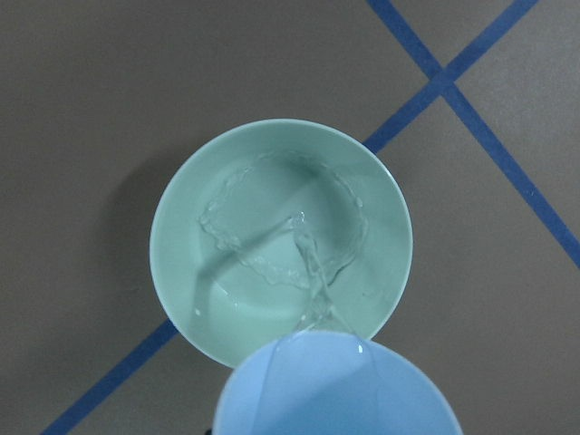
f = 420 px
Taking the spot at pixel column 397, row 382 as the reference, how far behind it is the spot at pixel column 50, row 206 in depth? 6.1 centimetres.
Relative to the camera, is the spot at pixel column 286, row 122 nearer than the spot at pixel column 396, row 312? Yes.
the depth at the spot at pixel column 207, row 21? 21.9 centimetres.
The spot at pixel column 132, row 346 — depth? 23.4 centimetres.
Tell me the distance from the viewpoint to the spot at pixel column 471, row 185. 24.5 centimetres.
What is the distance between the spot at pixel column 286, row 122 and the spot at pixel column 207, row 21, measured point to point? 8.2 centimetres.
